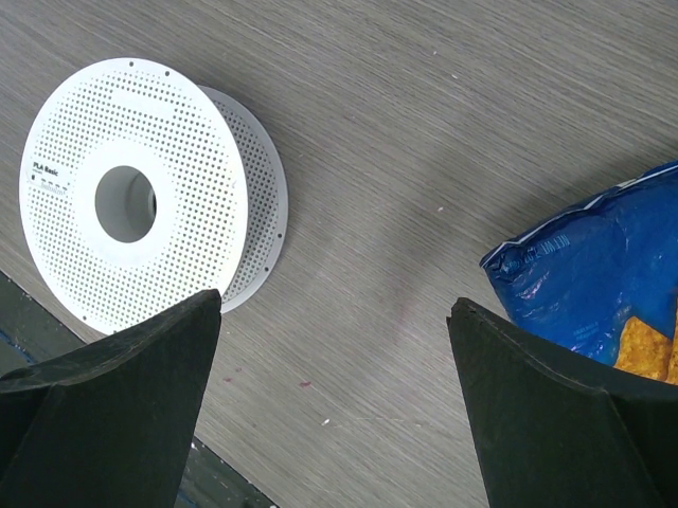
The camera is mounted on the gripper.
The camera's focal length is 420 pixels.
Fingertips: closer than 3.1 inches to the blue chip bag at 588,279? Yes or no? No.
